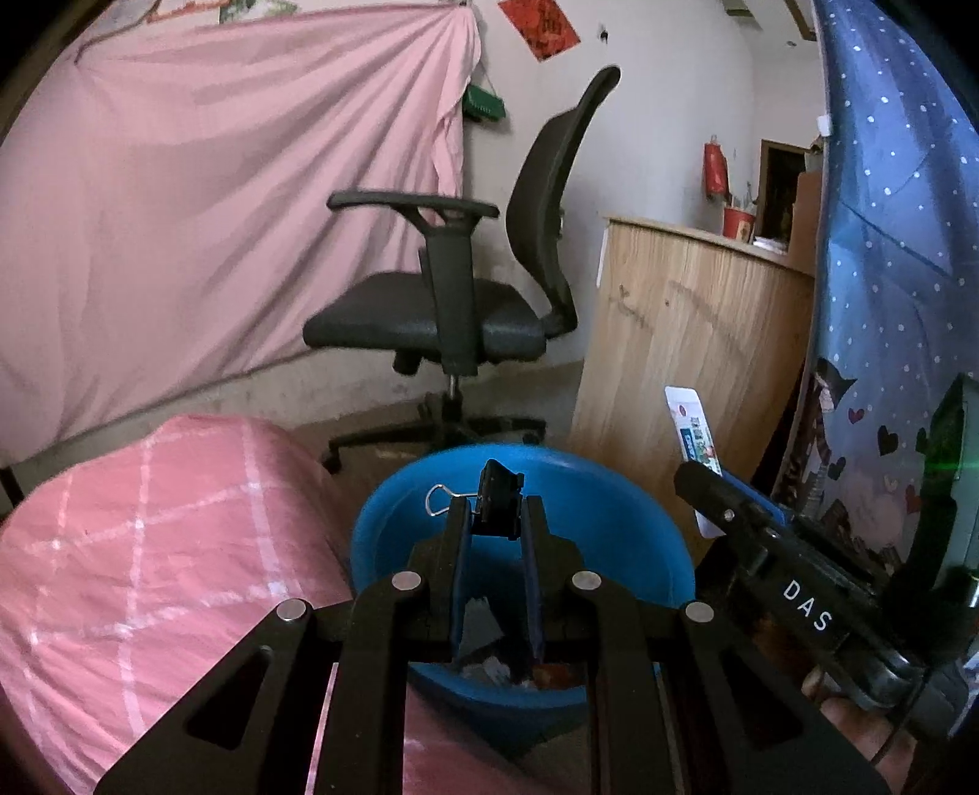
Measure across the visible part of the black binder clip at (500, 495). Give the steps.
Real size ≈ 2.5 cm
Endpoints: (495, 536), (505, 466)
Size in pixels = √((505 - 495)² + (536 - 466)²) = 71 px
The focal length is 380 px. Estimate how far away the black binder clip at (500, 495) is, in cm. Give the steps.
Depth = focal length × real size / size in pixels = 380 × 2.5 / 71 = 13.4 cm
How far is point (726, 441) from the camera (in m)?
0.52
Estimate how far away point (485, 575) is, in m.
0.43
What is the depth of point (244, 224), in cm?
74.4
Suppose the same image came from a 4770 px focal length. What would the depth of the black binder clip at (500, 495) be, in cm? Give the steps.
Depth = focal length × real size / size in pixels = 4770 × 2.5 / 71 = 168.0 cm
